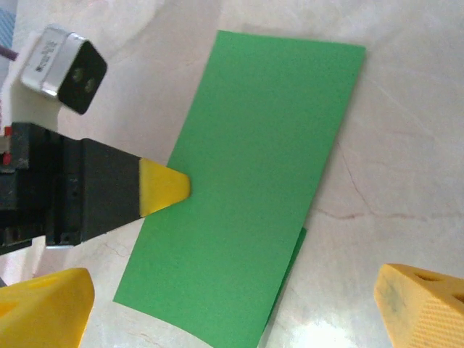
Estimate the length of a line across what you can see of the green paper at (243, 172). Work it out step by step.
True size ≈ 21.5 cm
Edges: (183, 328), (295, 39)
Size in pixels = √((295 - 183)² + (328 - 39)²) = 310 px
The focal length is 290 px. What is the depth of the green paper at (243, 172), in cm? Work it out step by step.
Distance from the camera = focal length × true size / size in pixels = 290 × 21.5 / 310 = 20.1 cm
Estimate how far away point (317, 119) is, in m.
0.170
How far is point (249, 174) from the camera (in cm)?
19.3
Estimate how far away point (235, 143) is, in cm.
20.1
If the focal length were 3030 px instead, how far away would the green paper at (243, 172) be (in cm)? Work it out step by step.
Distance from the camera = focal length × true size / size in pixels = 3030 × 21.5 / 310 = 210.1 cm
